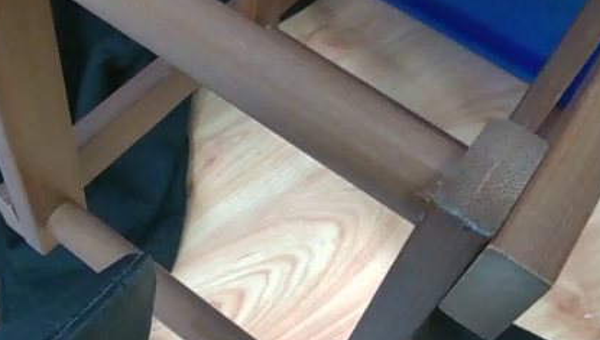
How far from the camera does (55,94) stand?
0.16 m

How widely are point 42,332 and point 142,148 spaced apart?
241mm

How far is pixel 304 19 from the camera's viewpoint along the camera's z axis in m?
0.33

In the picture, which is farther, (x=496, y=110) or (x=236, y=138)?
(x=236, y=138)

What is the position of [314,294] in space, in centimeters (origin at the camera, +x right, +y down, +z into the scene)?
(0.7, 6.7, 33.3)

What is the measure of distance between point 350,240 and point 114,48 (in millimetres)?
150

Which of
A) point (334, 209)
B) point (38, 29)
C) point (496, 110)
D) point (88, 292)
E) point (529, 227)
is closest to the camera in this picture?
point (529, 227)

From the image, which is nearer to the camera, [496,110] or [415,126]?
[415,126]

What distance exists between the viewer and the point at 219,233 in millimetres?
348

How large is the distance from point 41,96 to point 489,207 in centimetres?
11.9

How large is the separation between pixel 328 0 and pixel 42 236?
0.645ft

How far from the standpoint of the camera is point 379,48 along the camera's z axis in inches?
12.59

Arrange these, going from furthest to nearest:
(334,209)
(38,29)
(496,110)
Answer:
(334,209)
(496,110)
(38,29)

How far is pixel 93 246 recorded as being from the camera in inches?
7.44

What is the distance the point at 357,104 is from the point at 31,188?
4.70 inches

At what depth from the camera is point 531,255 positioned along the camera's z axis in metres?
0.08

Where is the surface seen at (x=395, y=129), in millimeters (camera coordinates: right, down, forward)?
(14, -6, 90)

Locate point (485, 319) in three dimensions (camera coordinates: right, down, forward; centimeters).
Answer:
(2.6, 2.1, 8.7)

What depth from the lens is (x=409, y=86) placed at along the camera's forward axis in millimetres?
315

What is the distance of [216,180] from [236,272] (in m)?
0.05

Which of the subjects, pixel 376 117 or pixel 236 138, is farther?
pixel 236 138

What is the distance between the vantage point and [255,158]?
1.119 feet

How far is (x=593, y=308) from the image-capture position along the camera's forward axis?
292mm
